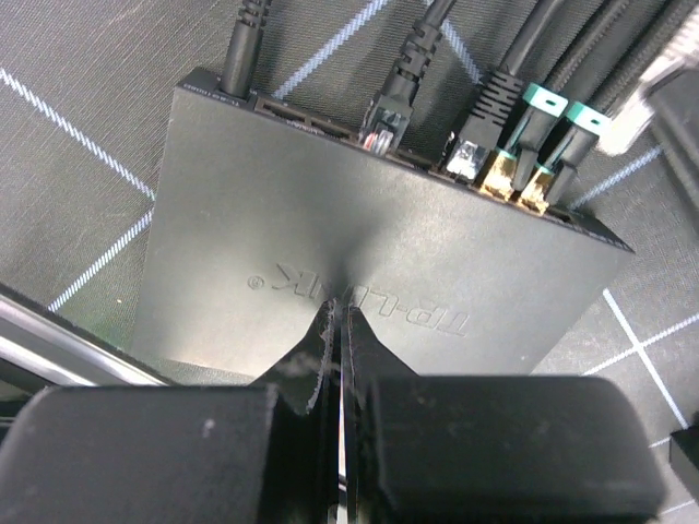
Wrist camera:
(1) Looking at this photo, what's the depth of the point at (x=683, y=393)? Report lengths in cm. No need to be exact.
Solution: Roughly 24 centimeters from the viewpoint.
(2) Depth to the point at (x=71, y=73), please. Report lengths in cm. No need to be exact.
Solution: Depth: 13 centimeters.
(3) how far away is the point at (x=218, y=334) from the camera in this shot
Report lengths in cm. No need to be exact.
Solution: It's about 15 centimeters away.
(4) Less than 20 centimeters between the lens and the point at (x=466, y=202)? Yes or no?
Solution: yes
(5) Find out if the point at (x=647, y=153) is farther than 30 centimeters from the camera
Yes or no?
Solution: no
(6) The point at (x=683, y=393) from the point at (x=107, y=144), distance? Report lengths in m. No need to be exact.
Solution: 0.31 meters or so.
